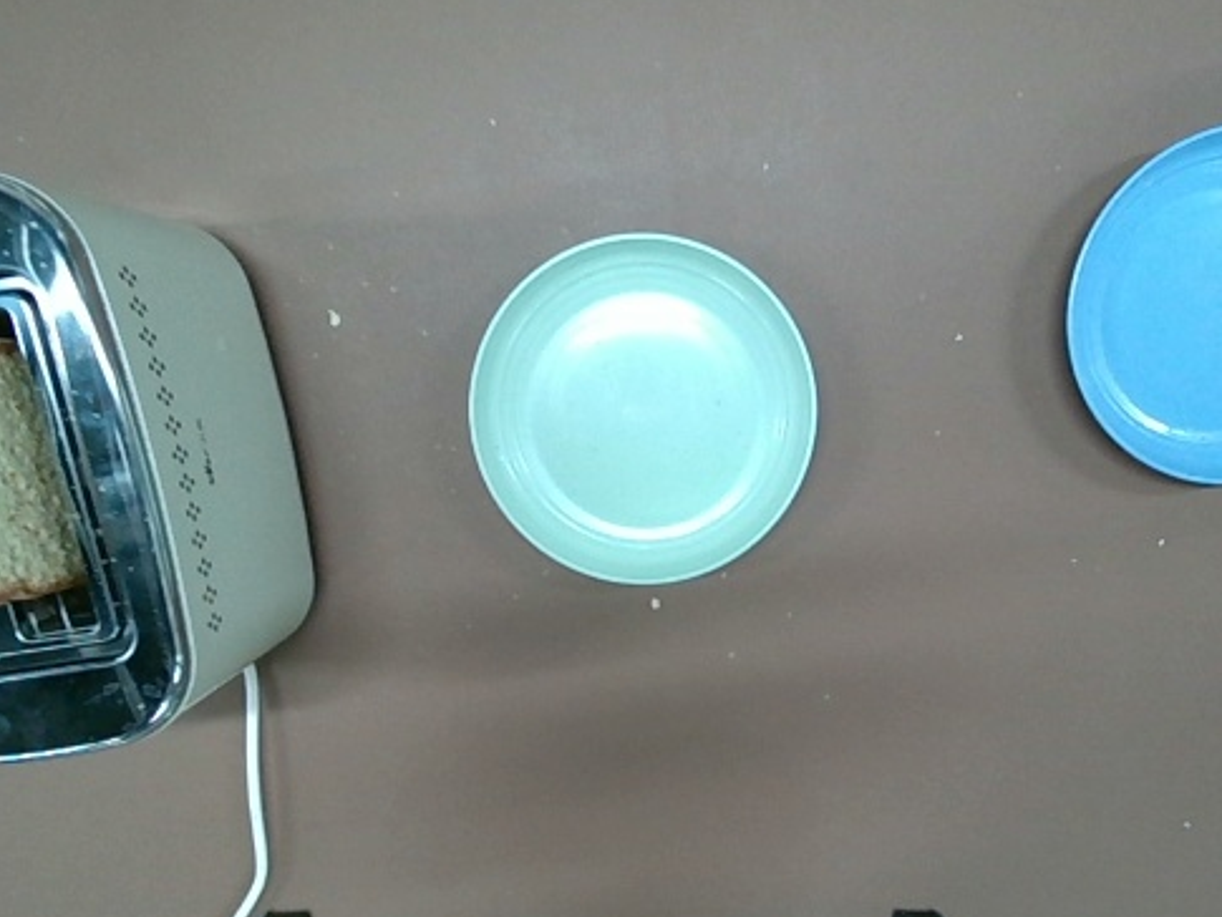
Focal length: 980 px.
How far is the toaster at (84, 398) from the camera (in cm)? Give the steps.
Real span ~ 24.0 cm
Endpoints: (84, 200), (84, 749)
Span in the image = 749 - 200 = 549 px
Depth = focal length * real span / span in the image = 980 * 24.0 / 549 = 42.8 cm
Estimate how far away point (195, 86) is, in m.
0.543
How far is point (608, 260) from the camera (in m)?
0.544
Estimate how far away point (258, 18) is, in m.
0.536
